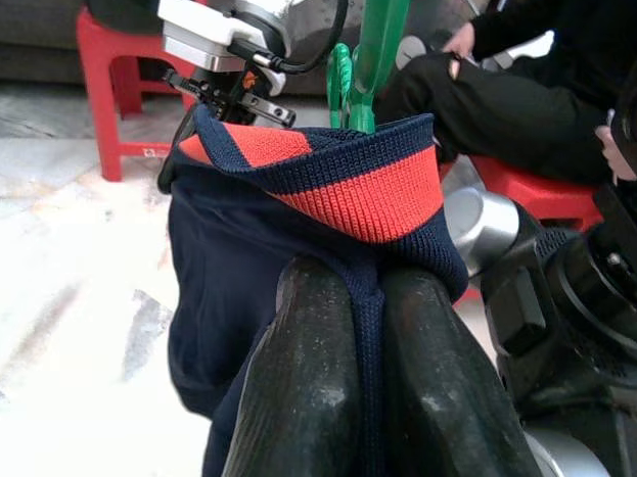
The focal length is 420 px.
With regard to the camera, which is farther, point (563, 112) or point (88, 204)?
point (88, 204)

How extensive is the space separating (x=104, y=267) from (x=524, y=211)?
3.246 feet

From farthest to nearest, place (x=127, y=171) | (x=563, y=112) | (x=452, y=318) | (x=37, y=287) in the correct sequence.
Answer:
(x=127, y=171)
(x=37, y=287)
(x=563, y=112)
(x=452, y=318)

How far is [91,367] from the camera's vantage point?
2.912 feet

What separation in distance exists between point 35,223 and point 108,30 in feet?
1.709

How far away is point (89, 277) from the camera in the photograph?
101.3cm

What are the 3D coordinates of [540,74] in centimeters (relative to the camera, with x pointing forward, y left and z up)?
(82.1, -44.7, 33.1)

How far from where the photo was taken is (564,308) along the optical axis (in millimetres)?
251

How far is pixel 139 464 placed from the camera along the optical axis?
0.789m

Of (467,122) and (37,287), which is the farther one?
(37,287)

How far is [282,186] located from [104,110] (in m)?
1.182

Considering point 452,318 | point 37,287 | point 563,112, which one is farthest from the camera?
point 37,287

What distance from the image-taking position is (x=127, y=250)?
1.077 m

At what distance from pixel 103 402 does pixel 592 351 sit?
0.897 metres

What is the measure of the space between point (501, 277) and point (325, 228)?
11.07 inches

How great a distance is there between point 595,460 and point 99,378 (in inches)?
36.00

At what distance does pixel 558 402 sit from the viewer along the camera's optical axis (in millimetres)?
253

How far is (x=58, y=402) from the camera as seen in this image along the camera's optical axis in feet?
2.734

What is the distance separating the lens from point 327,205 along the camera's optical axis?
0.230 ft

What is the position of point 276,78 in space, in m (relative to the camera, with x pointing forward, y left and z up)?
(0.310, 0.031, 0.120)

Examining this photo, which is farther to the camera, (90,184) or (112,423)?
(90,184)

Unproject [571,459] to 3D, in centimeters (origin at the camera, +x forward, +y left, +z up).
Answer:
(21.6, -13.4, -11.8)

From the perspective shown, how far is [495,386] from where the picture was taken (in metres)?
0.059
